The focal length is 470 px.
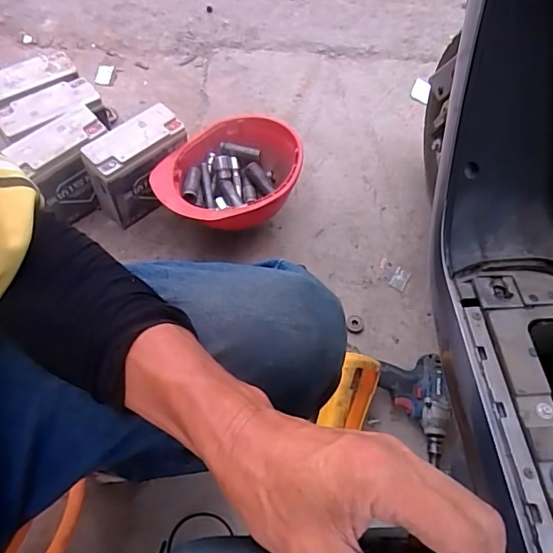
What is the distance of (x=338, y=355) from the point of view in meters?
0.367

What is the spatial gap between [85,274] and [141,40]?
975mm

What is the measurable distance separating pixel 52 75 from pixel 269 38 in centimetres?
54.5

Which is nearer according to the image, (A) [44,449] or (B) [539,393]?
(A) [44,449]

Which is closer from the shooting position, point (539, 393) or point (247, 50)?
point (539, 393)

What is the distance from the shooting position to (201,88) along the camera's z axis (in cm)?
107.7

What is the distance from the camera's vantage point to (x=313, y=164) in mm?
994

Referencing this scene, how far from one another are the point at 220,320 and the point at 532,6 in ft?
1.291

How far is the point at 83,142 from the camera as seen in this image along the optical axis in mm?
777

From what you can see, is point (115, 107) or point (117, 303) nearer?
point (117, 303)

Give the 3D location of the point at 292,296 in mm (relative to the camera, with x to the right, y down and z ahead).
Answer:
(12, 15, 360)

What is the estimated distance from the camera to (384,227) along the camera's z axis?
948 millimetres

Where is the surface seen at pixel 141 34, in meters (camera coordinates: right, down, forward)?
(-0.319, -0.572, 1.114)

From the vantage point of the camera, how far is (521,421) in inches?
17.20

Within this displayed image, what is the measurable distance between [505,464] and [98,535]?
1.828 feet

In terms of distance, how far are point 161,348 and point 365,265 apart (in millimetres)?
646

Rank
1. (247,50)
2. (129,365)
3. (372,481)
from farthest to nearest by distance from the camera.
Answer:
(247,50)
(129,365)
(372,481)

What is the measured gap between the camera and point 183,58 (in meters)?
1.122

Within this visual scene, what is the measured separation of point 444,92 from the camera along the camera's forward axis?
0.707 metres

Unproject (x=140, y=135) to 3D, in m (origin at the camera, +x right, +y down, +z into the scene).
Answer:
(-0.231, -0.239, 0.802)

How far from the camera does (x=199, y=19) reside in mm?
1158

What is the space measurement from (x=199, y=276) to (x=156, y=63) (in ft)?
2.957

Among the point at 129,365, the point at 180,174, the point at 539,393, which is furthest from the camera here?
the point at 180,174
